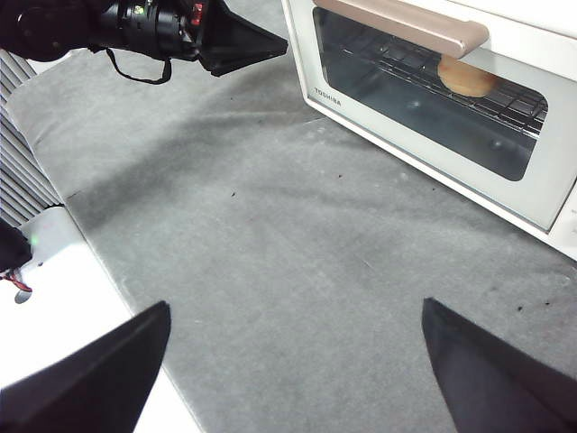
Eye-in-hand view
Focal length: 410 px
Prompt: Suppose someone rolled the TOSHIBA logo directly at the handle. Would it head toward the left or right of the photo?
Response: Right

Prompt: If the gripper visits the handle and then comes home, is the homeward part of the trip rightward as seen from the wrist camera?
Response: No

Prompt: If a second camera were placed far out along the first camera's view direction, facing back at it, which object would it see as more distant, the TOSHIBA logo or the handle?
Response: The handle

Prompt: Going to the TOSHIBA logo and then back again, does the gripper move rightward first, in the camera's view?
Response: Yes

